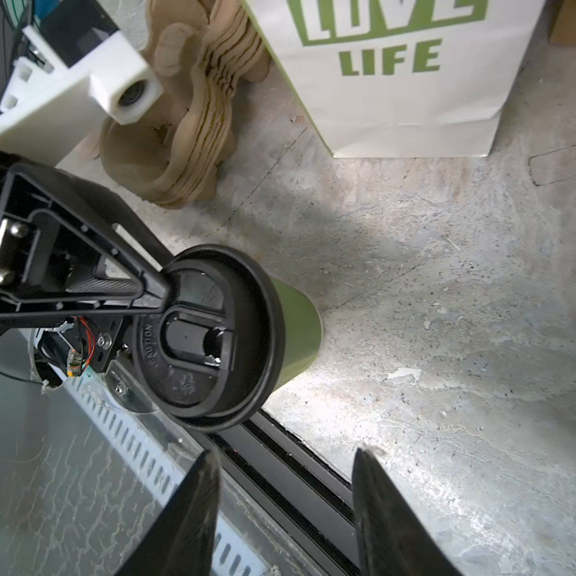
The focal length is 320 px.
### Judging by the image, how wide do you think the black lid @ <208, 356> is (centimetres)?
about 6.3 centimetres

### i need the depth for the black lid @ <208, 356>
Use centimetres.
about 14.9 centimetres

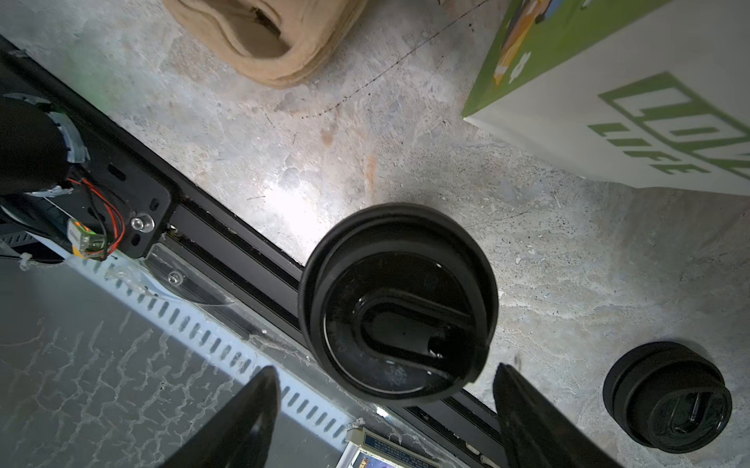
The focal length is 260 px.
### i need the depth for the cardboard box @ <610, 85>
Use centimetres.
about 8.4 centimetres

